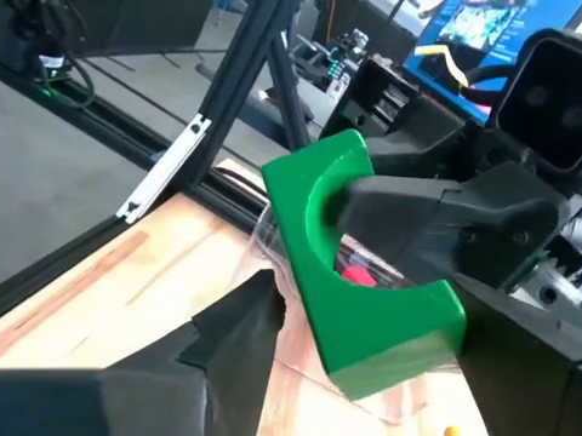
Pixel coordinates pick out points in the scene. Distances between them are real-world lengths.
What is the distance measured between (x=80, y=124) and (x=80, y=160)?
1.505 meters

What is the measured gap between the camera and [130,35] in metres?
3.045

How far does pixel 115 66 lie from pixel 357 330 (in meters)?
3.195

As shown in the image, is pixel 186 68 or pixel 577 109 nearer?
pixel 577 109

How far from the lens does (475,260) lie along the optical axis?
0.142 meters

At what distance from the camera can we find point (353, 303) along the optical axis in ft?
0.286

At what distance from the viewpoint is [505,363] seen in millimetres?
79

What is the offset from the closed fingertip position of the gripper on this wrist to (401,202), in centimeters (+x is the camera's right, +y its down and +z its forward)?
(1.3, -2.3, 0.9)

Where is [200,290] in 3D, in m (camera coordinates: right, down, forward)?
(-0.090, 0.073, 0.412)

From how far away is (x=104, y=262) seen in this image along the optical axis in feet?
1.239

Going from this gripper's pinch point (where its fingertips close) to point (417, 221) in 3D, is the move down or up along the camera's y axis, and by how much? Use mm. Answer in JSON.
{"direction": "up", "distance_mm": 18}

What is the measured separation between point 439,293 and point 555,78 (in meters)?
0.124

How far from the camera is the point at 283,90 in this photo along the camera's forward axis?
17.80 inches

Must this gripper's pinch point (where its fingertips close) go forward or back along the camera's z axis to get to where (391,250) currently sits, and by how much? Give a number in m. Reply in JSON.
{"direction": "forward", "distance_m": 0.020}

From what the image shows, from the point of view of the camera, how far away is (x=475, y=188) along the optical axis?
134mm

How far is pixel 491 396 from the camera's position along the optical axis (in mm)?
84

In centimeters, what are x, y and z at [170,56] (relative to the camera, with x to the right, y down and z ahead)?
(-107.9, -146.2, 367.3)

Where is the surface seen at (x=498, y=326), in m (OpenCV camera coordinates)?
(0.044, 0.023, 0.080)

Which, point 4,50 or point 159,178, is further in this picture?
point 4,50

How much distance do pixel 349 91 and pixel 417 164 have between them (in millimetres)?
82

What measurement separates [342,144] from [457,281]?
50 mm

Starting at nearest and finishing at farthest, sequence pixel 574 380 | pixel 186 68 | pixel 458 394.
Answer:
pixel 574 380 → pixel 458 394 → pixel 186 68

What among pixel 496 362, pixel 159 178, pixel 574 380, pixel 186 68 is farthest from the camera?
pixel 186 68

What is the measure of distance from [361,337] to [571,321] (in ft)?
0.318

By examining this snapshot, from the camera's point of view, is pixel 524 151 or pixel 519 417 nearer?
pixel 519 417

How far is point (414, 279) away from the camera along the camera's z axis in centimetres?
14.1

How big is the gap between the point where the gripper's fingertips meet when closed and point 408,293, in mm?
23
